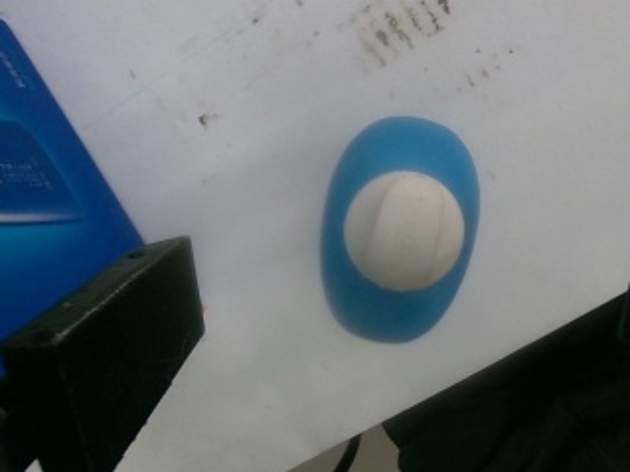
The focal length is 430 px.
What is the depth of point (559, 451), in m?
0.41
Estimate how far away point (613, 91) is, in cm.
28.8
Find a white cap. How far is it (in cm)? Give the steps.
Position in the image: (403, 230)
Endpoints: (361, 273), (447, 187)
Size in the image = sqrt((447 - 361)^2 + (273 - 187)^2) = 122 px
True size ≈ 3.3 cm
Depth = focal length * true size / size in the image = 430 * 3.3 / 122 = 11.6 cm
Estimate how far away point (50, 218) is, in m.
0.24
